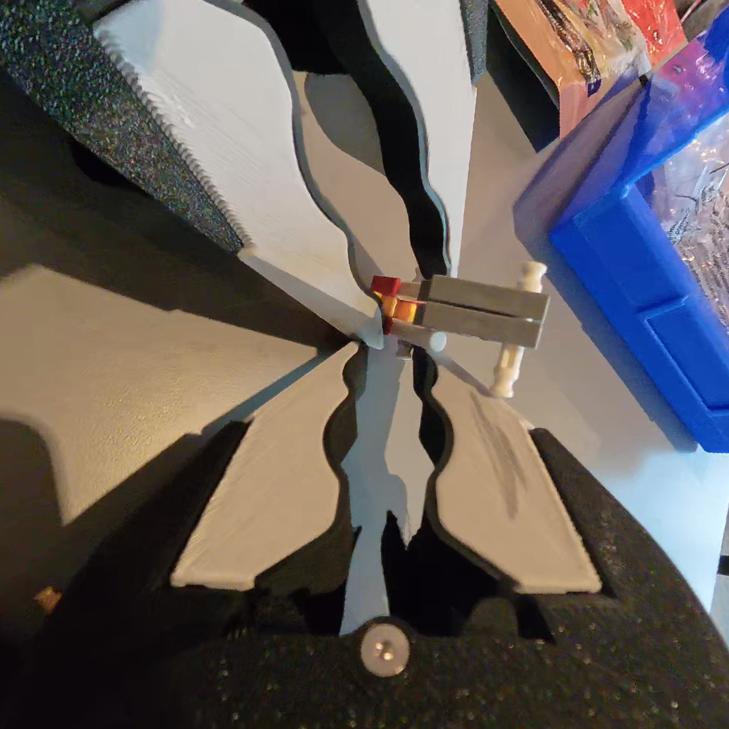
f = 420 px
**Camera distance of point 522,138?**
Roughly 24.2 centimetres from the viewpoint.

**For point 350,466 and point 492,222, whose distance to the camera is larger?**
Point 492,222 is further away.

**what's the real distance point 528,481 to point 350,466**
About 7.7 centimetres apart.

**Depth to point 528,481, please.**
Approximately 7.8 centimetres.

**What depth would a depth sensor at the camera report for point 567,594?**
Around 5.9 centimetres.

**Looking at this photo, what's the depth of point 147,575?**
The depth is 6.4 centimetres.

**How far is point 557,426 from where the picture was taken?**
20.1 centimetres or so.

